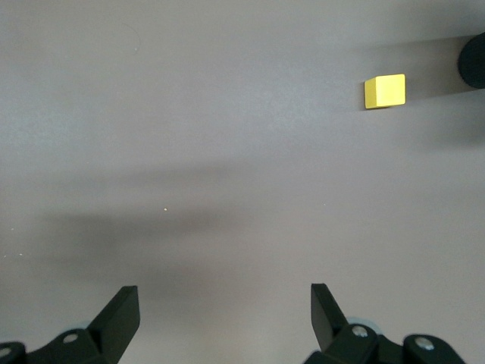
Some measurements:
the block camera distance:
49.3 cm
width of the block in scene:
6.8 cm
